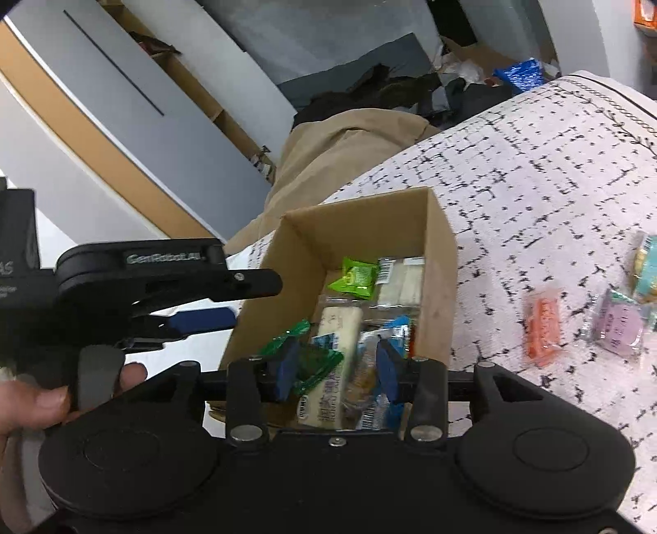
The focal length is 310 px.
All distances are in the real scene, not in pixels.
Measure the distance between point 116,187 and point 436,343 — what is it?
104.7cm

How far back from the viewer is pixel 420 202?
0.24 meters

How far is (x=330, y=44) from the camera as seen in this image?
141.6 centimetres

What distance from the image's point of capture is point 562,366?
17.2 centimetres

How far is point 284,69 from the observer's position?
1.50 metres

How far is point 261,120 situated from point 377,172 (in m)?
1.47

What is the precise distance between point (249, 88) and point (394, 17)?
37.37 inches

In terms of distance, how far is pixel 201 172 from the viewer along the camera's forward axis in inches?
41.83

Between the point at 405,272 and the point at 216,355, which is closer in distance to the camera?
the point at 405,272

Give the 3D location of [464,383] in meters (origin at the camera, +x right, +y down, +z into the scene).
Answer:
(0.039, 0.035, 0.084)

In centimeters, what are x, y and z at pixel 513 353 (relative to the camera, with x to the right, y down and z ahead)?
(13.9, 6.5, 20.5)

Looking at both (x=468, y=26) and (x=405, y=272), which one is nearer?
(x=405, y=272)

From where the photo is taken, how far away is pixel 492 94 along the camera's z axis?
1.01 m

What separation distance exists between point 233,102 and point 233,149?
39.5cm

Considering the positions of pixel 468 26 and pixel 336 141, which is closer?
pixel 336 141

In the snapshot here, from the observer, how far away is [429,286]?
0.18 metres

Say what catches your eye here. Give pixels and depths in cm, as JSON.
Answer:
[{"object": "brown cardboard box", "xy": [442, 288], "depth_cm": 20.5}]

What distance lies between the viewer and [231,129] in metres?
1.59
